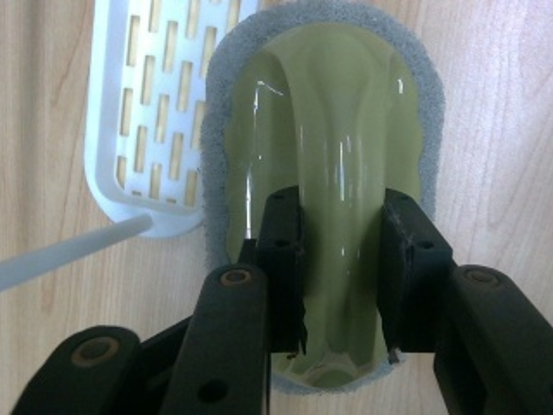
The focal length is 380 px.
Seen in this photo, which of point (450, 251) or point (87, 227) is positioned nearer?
point (450, 251)

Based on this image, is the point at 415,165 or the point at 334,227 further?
the point at 415,165

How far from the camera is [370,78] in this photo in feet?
0.297

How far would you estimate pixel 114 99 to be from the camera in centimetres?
17.5

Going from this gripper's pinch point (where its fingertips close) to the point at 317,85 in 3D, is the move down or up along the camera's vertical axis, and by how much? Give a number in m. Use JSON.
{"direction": "up", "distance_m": 0.037}

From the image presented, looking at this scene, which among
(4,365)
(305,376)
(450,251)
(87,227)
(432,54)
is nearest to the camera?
(450,251)

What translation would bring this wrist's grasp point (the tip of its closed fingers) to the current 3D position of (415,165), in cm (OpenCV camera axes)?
(2.7, -2.1, 0.3)

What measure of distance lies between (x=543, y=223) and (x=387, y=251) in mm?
124

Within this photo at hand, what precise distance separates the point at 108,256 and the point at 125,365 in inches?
6.68

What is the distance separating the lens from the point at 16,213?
0.707 feet

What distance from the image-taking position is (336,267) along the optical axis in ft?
0.296

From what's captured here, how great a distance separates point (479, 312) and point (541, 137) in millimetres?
137

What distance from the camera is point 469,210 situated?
0.555ft

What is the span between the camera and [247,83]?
0.342ft

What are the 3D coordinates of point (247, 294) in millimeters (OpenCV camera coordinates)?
(-5, 16, 69)

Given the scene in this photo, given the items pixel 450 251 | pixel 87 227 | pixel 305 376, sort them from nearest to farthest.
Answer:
pixel 450 251 → pixel 305 376 → pixel 87 227

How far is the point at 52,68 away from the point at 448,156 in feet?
0.651

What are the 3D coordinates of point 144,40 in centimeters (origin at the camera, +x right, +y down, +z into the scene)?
(-5.9, -7.5, 17.3)

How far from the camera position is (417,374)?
188 millimetres

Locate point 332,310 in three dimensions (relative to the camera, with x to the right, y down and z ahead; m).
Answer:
(0.014, 0.025, 0.091)

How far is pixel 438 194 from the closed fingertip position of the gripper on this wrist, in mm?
83

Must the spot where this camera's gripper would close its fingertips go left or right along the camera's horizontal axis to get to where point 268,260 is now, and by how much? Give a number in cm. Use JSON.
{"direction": "left", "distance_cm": 1.9}

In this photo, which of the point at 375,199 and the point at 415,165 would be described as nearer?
the point at 375,199

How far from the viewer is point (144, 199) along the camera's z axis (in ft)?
0.603

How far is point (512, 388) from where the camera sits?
4.7cm

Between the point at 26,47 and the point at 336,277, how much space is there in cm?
20.0

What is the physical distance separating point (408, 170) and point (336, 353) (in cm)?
5.9
